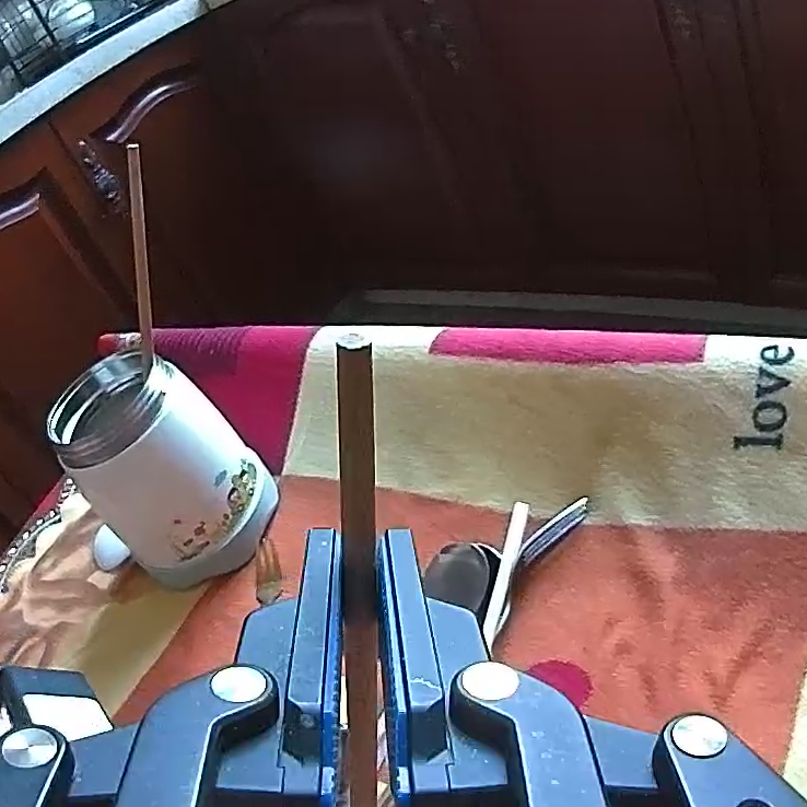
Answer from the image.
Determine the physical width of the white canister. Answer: 3.7 in.
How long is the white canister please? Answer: 6.0 in.
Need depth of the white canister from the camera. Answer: 14.2 in.
